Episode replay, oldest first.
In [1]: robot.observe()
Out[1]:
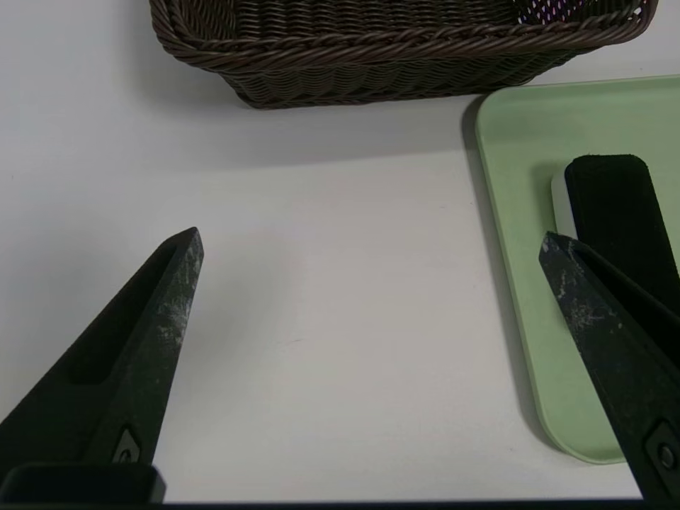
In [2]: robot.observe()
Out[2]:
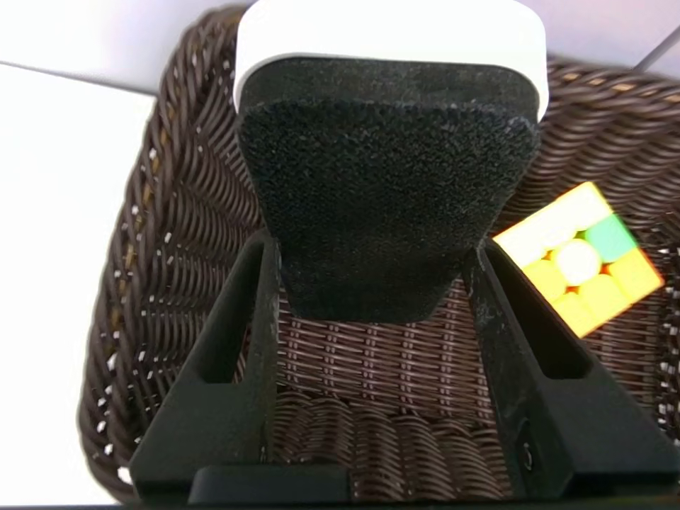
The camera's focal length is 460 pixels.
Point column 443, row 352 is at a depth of 25.4 centimetres.
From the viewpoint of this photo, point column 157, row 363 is 18.0 centimetres away.
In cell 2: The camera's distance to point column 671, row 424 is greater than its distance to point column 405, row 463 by 4.0 centimetres.
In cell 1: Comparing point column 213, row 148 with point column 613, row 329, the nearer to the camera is point column 613, row 329.
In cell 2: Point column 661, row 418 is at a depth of 24.5 centimetres.
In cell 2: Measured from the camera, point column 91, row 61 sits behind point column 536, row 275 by 7.3 centimetres.
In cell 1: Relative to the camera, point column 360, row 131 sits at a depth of 35.0 centimetres.
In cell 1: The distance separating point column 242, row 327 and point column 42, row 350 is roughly 13.0 centimetres.
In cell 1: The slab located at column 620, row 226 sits 29.6 centimetres from the camera.
